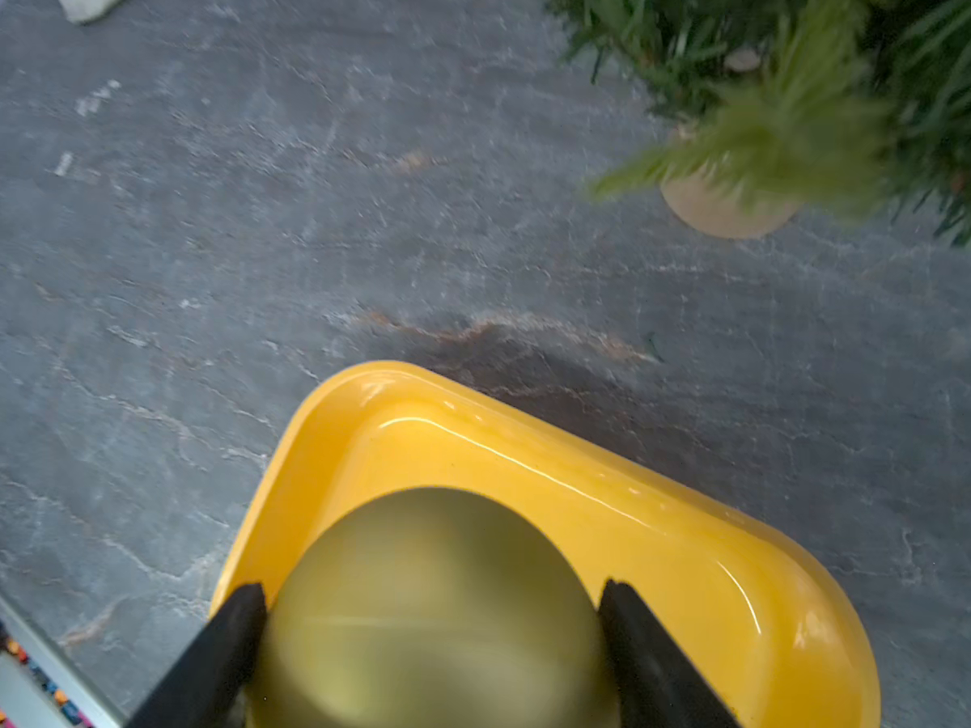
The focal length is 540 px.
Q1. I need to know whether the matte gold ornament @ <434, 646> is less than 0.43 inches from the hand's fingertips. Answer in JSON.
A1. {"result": false}

